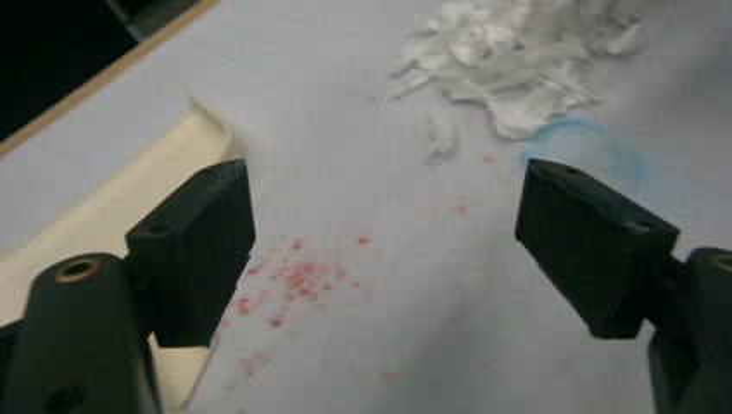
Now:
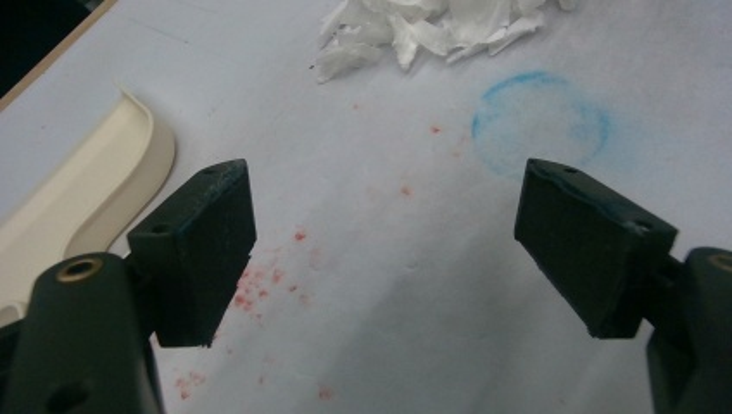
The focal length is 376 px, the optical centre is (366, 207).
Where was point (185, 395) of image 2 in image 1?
[250, 372]
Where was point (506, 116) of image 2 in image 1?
[551, 153]
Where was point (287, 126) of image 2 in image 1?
[350, 146]
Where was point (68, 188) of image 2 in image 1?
[134, 184]
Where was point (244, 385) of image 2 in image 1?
[308, 366]
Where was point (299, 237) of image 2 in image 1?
[362, 241]
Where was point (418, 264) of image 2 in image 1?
[473, 271]
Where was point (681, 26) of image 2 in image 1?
[701, 94]
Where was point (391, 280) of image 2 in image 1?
[448, 282]
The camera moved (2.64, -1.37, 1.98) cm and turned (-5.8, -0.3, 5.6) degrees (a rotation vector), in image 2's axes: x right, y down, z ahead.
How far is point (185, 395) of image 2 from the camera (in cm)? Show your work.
In image 1: (250, 372)
Lens distortion: small
Corrected for the turn = (250, 372) rotated by (5.8, 0.3, -5.6) degrees = (271, 338)
Parallax in x = 271 − 185 = 86 px
Pixels from centre = 271 − 366 = -95 px
Depth = (focal length × move right − pixels from centre × move ahead) ÷ parallax = (376 × 2.64 − (-95) × 1.98) ÷ 86 = (992.64 − (-188.1)) ÷ 86 = 1180.74 ÷ 86 = 13.7 cm
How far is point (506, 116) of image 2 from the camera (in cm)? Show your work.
In image 1: (551, 153)
Lens distortion: small
Corrected for the turn = (551, 153) rotated by (5.8, 0.3, -5.6) degrees = (549, 95)
Parallax in x = 549 − 506 = 43 px
Pixels from centre = 549 − 366 = 183 px
Depth = (focal length × move right − pixels from centre × move ahead) ÷ parallax = (376 × 2.64 − 183 × 1.98) ÷ 43 = (992.64 − 362.34) ÷ 43 = 630.3 ÷ 43 = 14.7 cm
